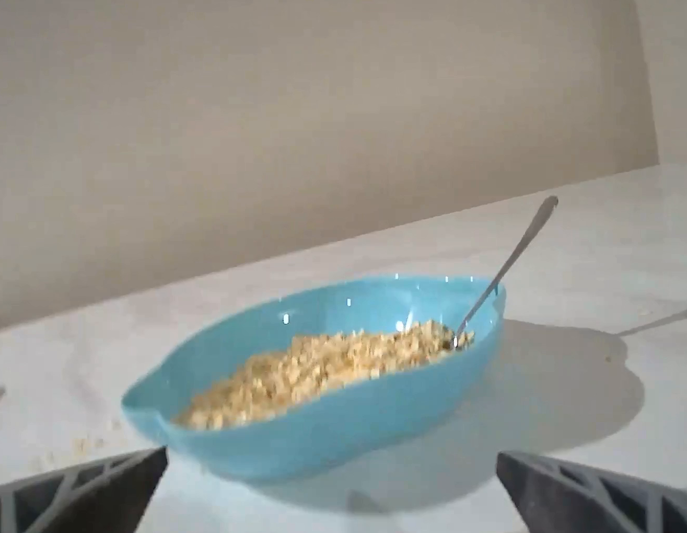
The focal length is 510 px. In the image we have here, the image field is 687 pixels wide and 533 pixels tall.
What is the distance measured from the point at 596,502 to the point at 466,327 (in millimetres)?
257

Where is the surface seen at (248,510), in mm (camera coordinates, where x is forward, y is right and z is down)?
(242, -48, 122)

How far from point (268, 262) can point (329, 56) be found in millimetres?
451

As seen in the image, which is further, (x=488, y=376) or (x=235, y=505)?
(x=488, y=376)

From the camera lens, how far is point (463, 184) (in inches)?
44.64

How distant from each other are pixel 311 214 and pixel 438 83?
1.266 ft

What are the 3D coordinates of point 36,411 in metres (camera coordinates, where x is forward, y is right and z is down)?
(0.490, -0.319, 0.147)

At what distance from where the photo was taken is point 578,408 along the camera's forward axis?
0.809 ft

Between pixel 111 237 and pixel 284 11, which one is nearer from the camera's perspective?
pixel 284 11

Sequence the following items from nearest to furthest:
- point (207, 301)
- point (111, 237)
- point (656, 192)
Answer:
1. point (656, 192)
2. point (207, 301)
3. point (111, 237)

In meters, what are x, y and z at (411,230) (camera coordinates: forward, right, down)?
(0.855, 0.114, -0.062)

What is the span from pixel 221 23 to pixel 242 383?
0.910 m

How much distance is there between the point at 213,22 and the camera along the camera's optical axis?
103.2 cm

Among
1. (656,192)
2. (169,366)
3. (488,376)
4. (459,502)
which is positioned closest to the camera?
(459,502)

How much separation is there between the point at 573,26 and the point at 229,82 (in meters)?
0.743

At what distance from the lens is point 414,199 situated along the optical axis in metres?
1.135

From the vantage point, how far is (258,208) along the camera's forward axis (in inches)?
43.98

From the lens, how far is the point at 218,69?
1.053 metres

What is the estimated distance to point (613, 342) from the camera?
29.7 cm

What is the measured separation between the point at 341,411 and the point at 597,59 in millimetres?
1150

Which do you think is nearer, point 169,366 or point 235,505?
point 235,505

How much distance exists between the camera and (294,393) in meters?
0.313

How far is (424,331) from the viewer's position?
0.346 m
